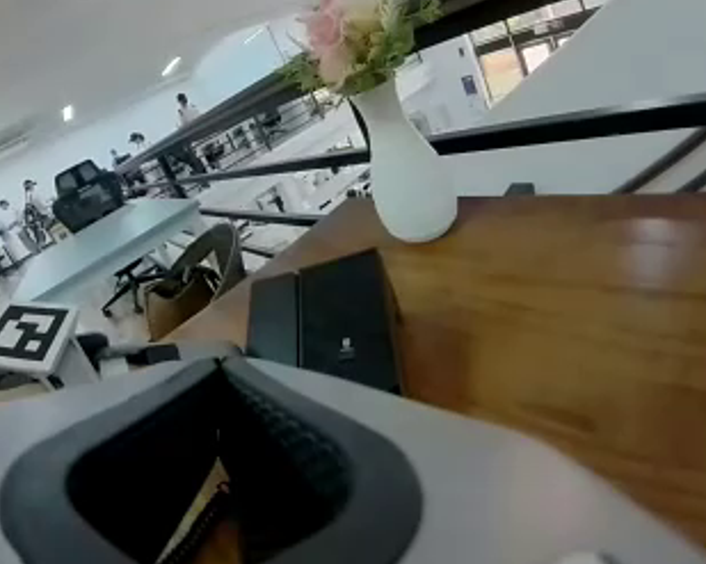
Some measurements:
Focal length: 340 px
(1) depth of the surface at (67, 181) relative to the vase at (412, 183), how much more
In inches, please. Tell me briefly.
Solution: Approximately 55.1 in.
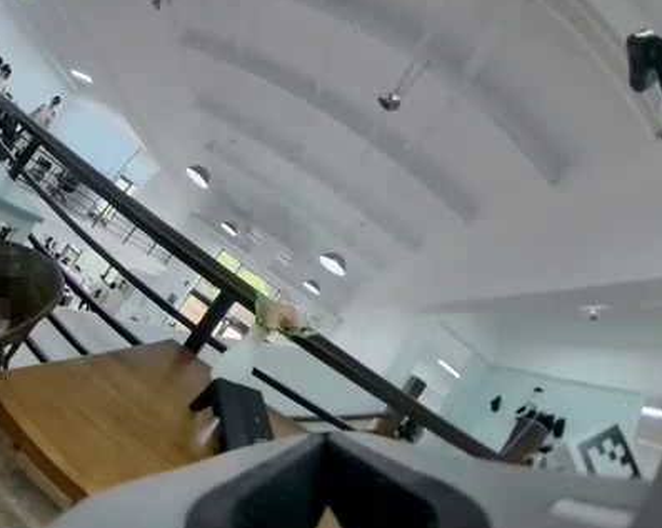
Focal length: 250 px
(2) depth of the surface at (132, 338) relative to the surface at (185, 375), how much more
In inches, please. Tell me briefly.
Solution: Approximately 10.3 in.
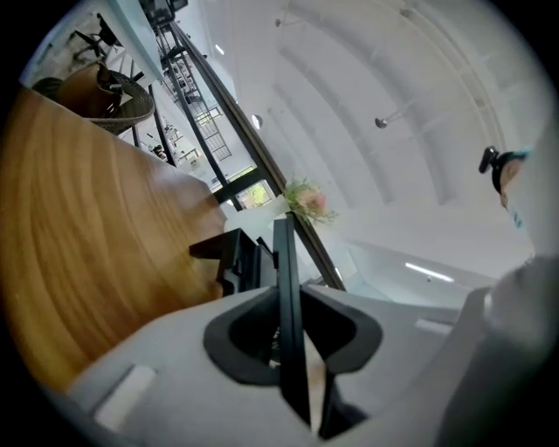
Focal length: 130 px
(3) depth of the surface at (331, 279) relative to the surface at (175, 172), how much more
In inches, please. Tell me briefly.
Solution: Approximately 16.1 in.
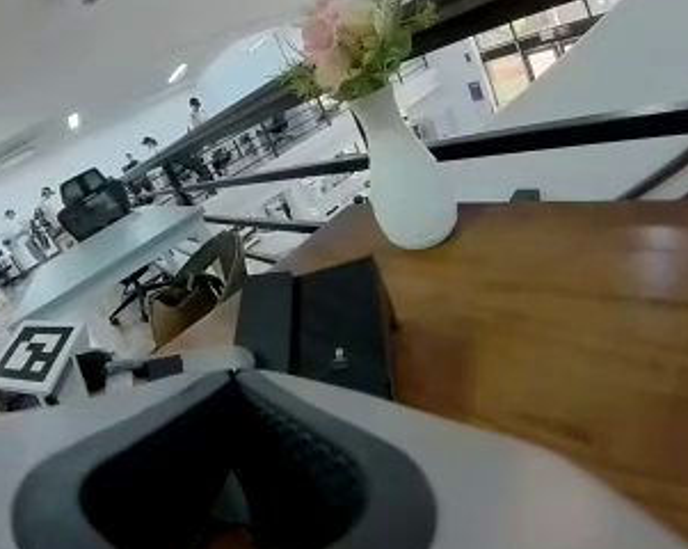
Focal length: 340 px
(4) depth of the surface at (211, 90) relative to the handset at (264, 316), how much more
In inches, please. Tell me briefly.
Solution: Approximately 179.5 in.
